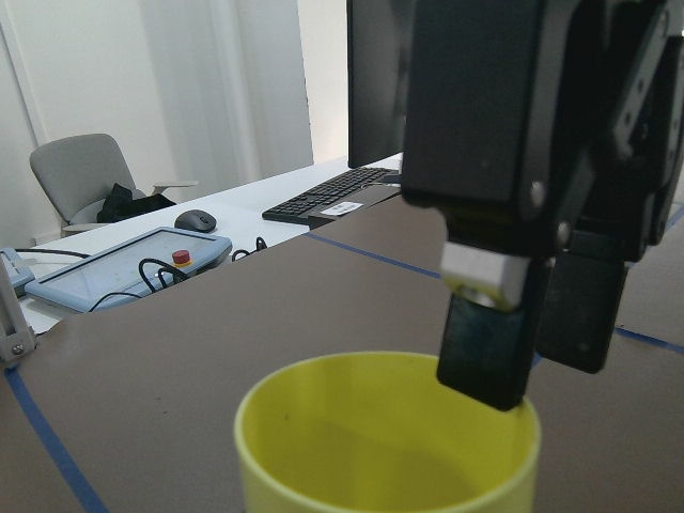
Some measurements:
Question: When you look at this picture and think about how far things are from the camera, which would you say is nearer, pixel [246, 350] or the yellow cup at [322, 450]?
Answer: yellow cup at [322, 450]

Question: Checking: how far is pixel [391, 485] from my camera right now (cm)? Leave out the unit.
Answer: 15.3

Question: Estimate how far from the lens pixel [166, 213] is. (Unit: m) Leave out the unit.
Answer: 1.219

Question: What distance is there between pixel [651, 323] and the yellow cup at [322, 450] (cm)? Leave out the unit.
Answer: 42.5

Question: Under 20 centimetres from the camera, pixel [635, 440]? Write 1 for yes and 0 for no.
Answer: 0

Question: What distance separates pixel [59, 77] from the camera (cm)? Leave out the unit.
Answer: 210.3

